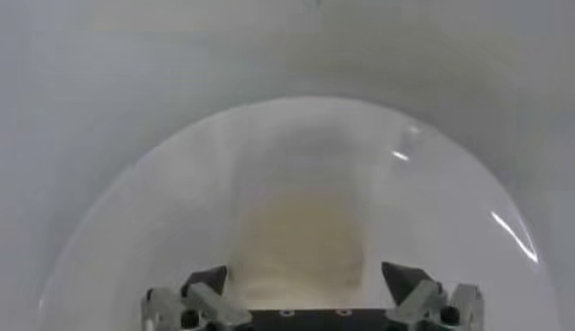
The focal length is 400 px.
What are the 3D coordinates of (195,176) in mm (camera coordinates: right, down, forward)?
(-53, 7, 228)

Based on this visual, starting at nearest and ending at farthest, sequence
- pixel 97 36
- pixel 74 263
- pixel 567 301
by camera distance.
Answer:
1. pixel 74 263
2. pixel 97 36
3. pixel 567 301

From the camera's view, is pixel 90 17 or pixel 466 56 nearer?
pixel 90 17

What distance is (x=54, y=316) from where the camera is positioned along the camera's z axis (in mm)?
210

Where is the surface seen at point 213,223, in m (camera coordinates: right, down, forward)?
(-0.044, 0.035, 0.233)

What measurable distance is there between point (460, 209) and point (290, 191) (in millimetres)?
112

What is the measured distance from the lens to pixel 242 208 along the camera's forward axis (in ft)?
0.775

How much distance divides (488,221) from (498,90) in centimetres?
9.2

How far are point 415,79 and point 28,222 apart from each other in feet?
0.838

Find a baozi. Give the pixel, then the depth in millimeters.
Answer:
[303,230], 243 millimeters

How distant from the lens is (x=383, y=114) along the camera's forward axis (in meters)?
0.244

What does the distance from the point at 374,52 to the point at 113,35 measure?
0.539 feet

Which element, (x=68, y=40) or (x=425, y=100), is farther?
(x=425, y=100)

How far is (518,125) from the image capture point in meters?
0.274

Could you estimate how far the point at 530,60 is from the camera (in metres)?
0.279

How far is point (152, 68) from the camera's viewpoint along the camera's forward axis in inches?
9.55

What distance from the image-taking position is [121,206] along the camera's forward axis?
8.59 inches

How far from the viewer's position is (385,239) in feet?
0.821
